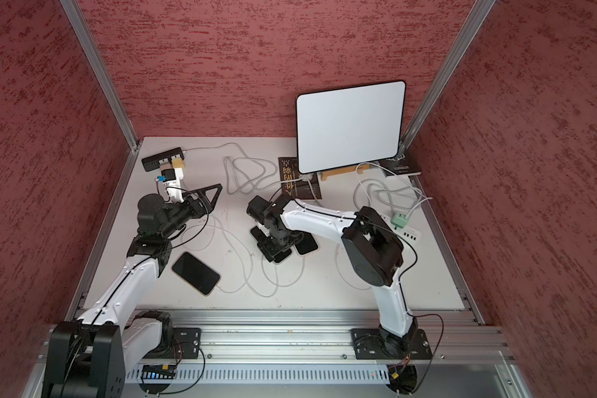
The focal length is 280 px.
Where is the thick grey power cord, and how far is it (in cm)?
(228, 184), 109.4 cm
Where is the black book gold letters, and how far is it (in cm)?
(306, 187), 106.9 cm
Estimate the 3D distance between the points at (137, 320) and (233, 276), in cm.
30.3
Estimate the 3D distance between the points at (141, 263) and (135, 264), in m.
0.01
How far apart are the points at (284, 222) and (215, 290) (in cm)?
34.2
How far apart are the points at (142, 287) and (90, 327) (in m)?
0.12
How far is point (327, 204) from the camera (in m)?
1.03
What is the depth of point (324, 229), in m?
0.59
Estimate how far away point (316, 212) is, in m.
0.62
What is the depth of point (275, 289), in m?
0.84
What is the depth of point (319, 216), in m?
0.60
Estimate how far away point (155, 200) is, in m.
0.64
